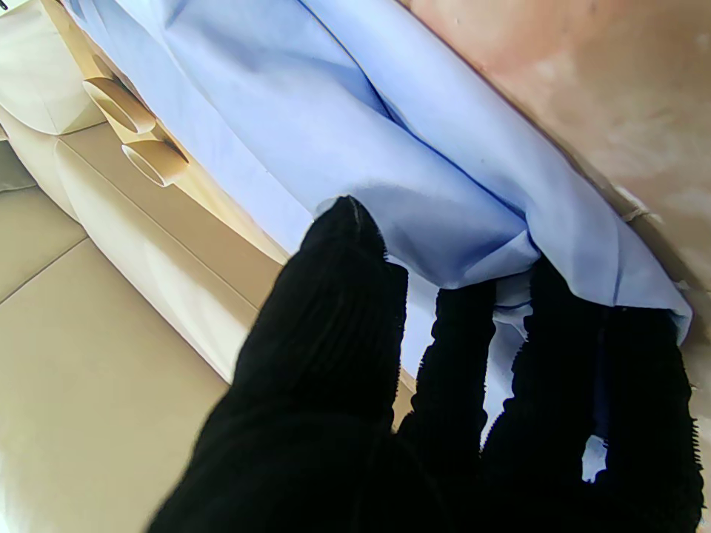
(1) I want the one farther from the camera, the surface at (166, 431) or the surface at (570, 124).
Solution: surface at (166, 431)
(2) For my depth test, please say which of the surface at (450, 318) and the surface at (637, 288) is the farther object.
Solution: surface at (450, 318)
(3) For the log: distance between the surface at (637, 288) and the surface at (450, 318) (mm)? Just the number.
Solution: 51
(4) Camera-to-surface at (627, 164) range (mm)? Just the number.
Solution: 89
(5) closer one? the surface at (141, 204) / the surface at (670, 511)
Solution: surface at (670, 511)
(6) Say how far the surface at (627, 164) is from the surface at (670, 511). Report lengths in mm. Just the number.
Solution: 76
